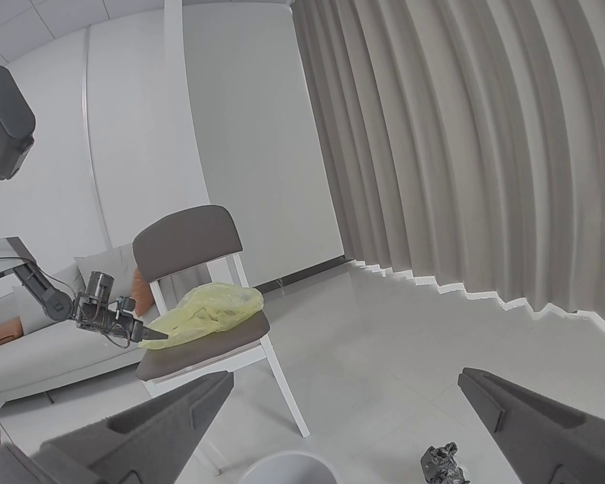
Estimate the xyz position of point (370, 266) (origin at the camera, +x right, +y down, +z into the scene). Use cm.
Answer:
(62.5, 22.3, 219.4)

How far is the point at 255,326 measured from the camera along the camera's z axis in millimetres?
621

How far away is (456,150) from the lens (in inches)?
40.75

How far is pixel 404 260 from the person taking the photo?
172.8 cm

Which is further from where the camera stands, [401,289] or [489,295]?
[401,289]

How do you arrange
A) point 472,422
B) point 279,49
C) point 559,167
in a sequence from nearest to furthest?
1. point 472,422
2. point 559,167
3. point 279,49

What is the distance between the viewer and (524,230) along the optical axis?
0.81 meters

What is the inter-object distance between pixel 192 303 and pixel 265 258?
1.60 metres

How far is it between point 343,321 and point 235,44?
2.62 metres

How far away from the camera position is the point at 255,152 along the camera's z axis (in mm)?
2176

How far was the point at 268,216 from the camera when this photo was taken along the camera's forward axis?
2.25 m

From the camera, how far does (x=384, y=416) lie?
25.99 inches

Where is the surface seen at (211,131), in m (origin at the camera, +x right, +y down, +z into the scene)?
(-0.823, -0.966, 2.055)

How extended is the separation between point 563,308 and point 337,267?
77.32 inches

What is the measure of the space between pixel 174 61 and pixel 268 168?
1.17 metres

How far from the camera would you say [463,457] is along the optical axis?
0.41 m

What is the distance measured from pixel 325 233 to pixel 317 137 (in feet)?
3.13

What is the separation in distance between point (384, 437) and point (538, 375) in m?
0.57

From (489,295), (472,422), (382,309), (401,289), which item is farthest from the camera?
(401,289)

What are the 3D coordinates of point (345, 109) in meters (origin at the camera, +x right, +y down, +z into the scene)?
(0.317, -1.074, 1.832)

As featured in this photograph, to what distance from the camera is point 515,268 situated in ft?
2.92

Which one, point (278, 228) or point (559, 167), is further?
point (278, 228)

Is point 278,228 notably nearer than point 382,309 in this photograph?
No
